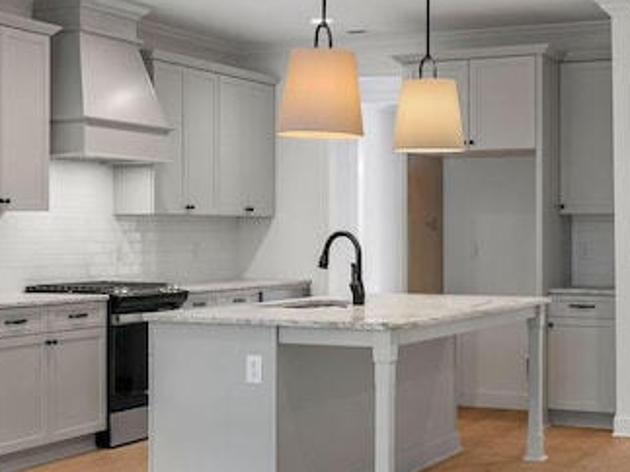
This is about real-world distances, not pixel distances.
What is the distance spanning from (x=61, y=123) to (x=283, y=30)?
2087 mm

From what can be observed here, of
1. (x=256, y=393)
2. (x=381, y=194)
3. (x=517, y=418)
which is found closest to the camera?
(x=256, y=393)

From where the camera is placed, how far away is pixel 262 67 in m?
9.04

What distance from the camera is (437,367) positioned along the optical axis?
20.9 ft

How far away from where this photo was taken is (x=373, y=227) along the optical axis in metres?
9.61

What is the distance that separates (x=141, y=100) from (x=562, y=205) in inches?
112

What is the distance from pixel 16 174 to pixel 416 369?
7.79 feet

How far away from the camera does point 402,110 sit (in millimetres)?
5919

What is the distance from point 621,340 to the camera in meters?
7.23

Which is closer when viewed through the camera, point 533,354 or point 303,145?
point 533,354

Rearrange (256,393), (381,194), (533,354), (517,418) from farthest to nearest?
(381,194) > (517,418) > (533,354) > (256,393)

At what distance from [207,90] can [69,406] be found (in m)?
2.64

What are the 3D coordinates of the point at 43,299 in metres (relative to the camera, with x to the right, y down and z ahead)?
(-1.41, 0.33, 6.24)

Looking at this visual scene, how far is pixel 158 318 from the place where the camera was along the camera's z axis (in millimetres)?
4937

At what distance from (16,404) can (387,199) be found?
4.33 meters

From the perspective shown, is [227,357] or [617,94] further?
[617,94]

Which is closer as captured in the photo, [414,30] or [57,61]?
[57,61]

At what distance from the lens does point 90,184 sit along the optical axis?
24.8 feet

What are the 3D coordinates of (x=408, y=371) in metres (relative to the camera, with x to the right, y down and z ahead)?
(0.47, 0.69, 6.03)

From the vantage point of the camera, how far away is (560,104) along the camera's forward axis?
7943 millimetres

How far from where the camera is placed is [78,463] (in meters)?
6.36

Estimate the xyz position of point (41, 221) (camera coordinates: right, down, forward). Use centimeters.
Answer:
(-161, -9, 711)

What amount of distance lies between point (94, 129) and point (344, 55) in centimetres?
233
